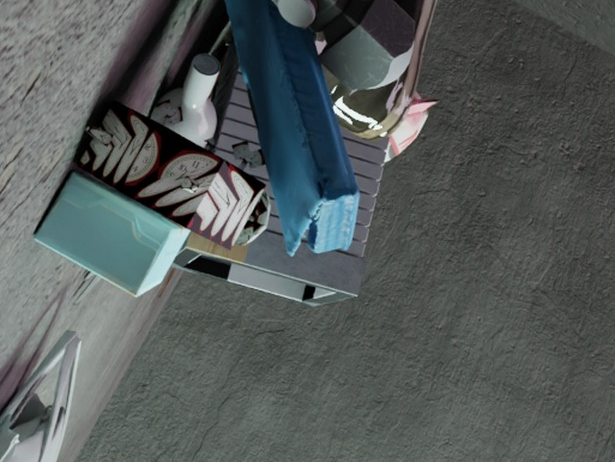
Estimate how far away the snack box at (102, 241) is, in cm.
75.6
